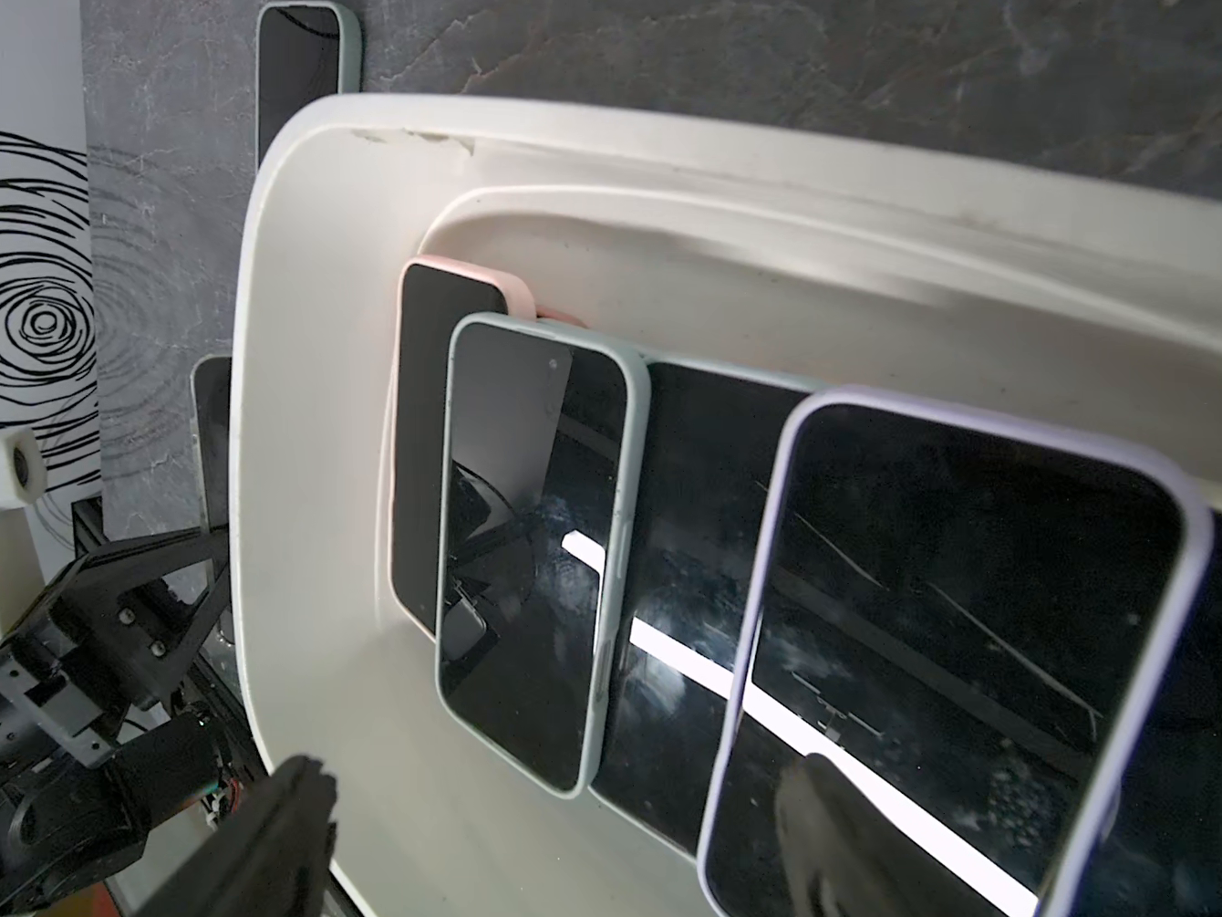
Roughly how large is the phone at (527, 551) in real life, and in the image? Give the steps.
Actual size: about 14.8 cm
Opposite edges: (502, 754), (556, 323)
Size in pixels = sqrt((556 - 502)^2 + (754 - 323)^2) = 434 px
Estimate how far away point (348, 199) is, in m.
0.218
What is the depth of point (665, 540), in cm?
17.6
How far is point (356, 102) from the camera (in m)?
0.172
